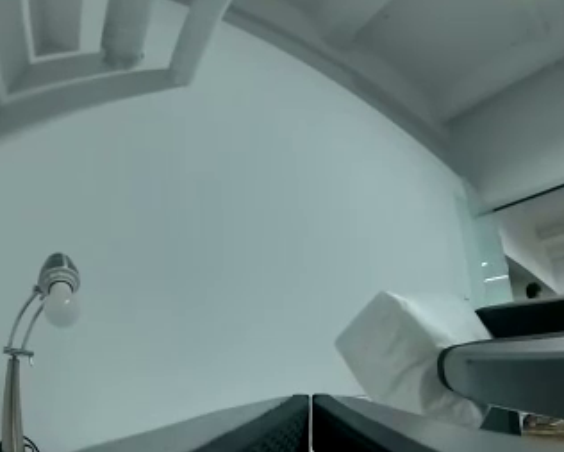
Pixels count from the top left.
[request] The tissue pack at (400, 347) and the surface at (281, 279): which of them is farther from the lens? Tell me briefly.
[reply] the surface at (281, 279)
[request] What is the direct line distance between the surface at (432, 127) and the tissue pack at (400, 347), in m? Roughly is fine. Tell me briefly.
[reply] Roughly 3.1 m.
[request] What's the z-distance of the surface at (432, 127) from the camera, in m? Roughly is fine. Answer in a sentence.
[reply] I'd estimate 2.6 m.
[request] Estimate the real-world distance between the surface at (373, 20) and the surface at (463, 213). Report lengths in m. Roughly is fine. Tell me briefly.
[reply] Just about 1.8 m.
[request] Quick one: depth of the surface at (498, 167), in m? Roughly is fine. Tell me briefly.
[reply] Roughly 2.3 m from the viewpoint.
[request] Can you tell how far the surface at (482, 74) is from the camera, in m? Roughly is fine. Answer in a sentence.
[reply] I'd say 2.2 m.
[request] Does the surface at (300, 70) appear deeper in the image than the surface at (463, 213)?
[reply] no
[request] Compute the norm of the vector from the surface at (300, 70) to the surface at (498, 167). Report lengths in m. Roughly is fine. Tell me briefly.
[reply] 2.4 m
